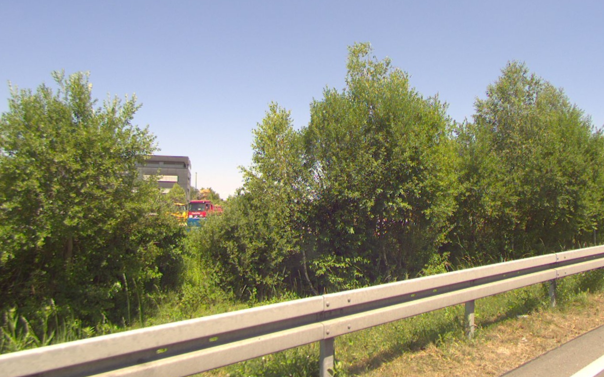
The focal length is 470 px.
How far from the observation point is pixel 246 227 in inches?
625

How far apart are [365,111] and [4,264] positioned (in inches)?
483

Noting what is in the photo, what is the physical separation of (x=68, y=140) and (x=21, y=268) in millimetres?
5225

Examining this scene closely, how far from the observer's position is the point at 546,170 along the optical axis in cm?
2240

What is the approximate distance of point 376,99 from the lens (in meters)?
17.5

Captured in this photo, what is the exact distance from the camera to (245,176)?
1664 cm

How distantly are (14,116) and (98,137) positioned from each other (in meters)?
1.89

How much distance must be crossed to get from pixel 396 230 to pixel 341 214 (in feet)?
9.69

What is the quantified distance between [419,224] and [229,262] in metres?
7.47

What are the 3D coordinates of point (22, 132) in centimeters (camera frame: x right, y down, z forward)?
(-638, -123, 1072)

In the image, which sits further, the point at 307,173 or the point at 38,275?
the point at 307,173

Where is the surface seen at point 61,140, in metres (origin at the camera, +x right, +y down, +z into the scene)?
(-5.17, -1.00, 10.11)

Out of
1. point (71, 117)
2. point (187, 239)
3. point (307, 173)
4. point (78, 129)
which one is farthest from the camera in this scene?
point (307, 173)

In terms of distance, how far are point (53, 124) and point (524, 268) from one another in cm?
2278

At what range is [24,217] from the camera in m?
10.8

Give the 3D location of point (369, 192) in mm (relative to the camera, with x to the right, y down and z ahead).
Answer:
(2596, 133, 18230)

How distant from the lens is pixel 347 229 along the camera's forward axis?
17516 millimetres

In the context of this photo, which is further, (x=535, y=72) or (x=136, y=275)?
(x=535, y=72)

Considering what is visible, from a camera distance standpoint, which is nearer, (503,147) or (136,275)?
(136,275)

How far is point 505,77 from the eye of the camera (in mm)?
24926

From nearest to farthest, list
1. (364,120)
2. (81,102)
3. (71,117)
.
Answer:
(81,102) < (71,117) < (364,120)

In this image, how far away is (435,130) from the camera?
60.7ft

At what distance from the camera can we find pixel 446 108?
65.9ft
